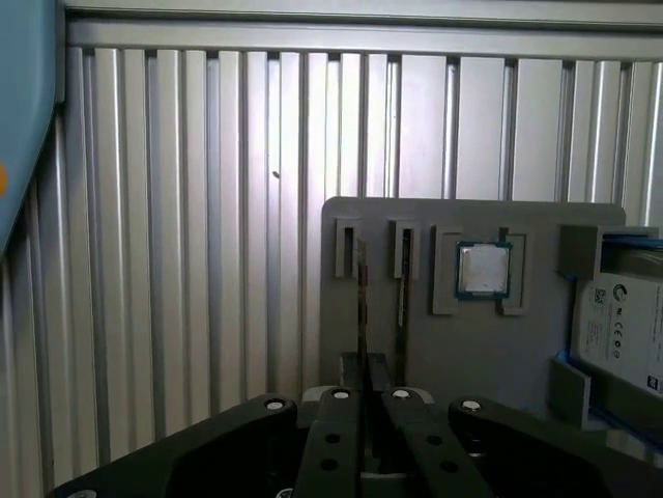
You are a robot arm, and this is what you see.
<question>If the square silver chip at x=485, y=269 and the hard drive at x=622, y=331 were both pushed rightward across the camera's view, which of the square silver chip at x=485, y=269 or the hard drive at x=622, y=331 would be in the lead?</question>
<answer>The hard drive</answer>
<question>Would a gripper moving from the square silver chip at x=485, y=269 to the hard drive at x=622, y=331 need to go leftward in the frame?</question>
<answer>No</answer>
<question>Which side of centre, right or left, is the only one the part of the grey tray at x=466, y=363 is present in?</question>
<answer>Right</answer>
